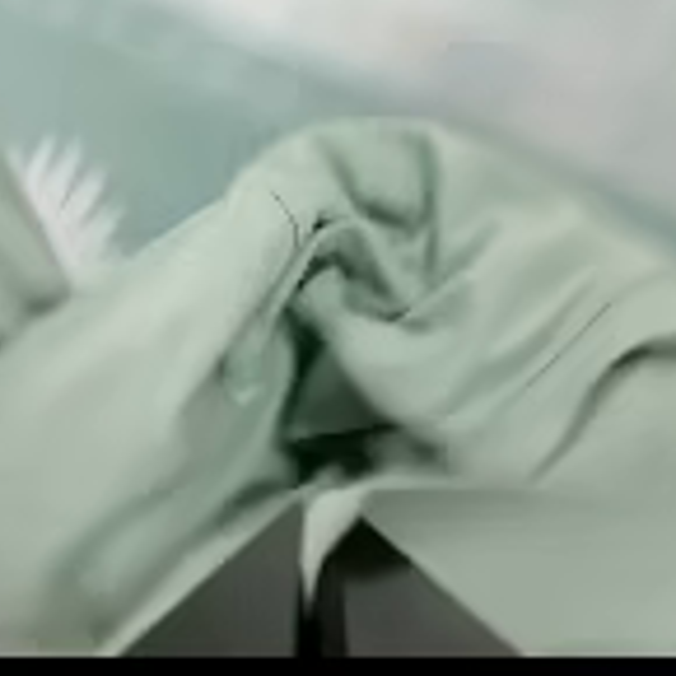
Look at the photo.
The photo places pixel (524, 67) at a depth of 378 mm.
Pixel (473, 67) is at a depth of 388 mm.
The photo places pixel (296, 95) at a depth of 422 mm.
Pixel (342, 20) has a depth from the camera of 418 mm.
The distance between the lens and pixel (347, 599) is 153 mm.
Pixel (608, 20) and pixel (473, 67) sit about 50 mm from each other.
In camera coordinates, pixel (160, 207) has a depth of 381 mm.
